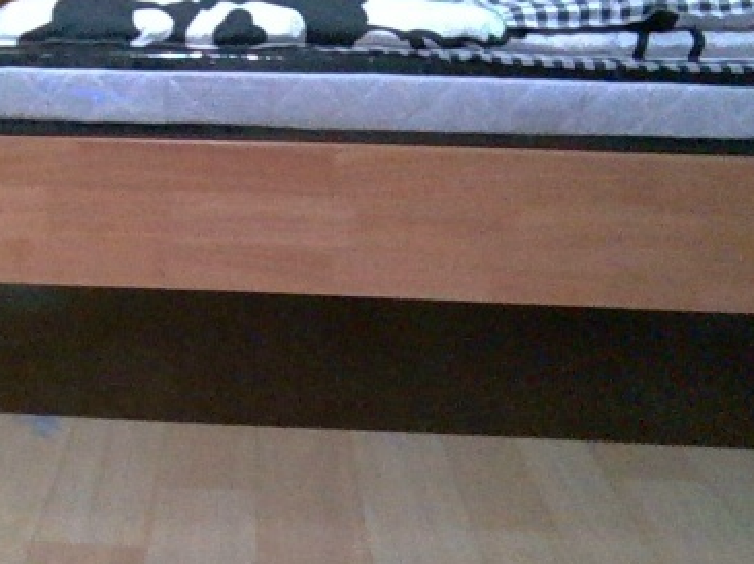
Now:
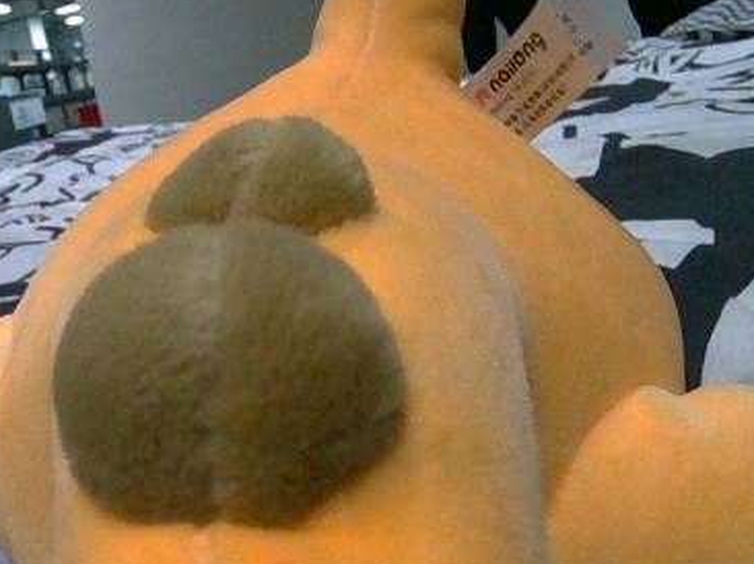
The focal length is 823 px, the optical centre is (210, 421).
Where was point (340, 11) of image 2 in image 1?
out of view
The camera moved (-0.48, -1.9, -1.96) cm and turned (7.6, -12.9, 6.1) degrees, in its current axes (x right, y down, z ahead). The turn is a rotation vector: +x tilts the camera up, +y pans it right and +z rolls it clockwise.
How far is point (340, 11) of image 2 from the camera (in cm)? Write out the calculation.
Same point in image 1: out of view, so can't triangulate
Depth by eye ~ 17.9 cm
